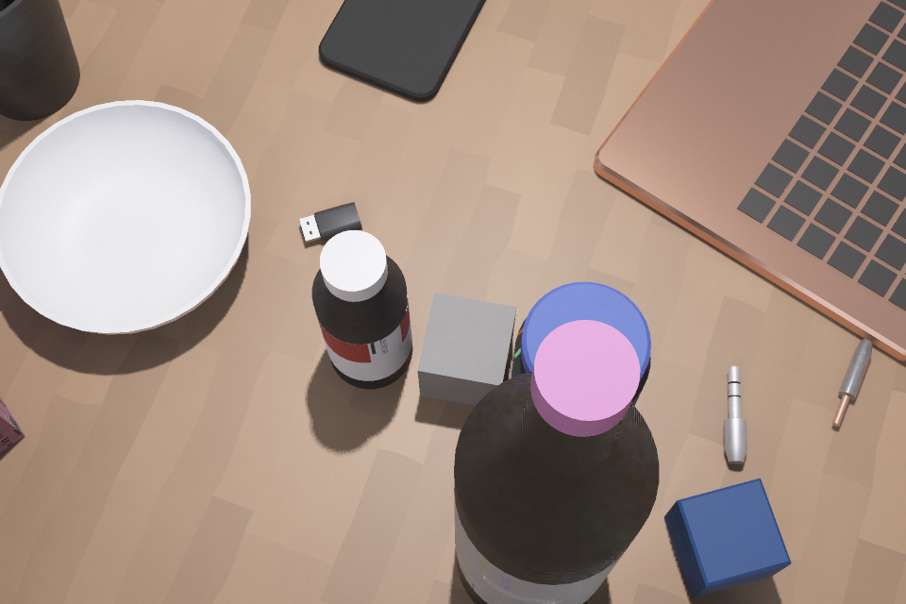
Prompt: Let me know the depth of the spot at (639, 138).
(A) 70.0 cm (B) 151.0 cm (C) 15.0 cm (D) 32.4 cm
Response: (A)

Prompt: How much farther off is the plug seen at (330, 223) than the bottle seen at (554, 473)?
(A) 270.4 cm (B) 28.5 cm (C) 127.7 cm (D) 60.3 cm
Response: (B)

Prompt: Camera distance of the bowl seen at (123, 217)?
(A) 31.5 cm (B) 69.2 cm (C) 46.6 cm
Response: (B)

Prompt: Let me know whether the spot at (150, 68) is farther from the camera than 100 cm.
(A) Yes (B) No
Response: (B)

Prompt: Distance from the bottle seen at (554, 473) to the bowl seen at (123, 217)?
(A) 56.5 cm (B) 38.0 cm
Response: (B)

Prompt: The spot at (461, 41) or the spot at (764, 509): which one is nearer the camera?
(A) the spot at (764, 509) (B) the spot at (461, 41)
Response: (A)

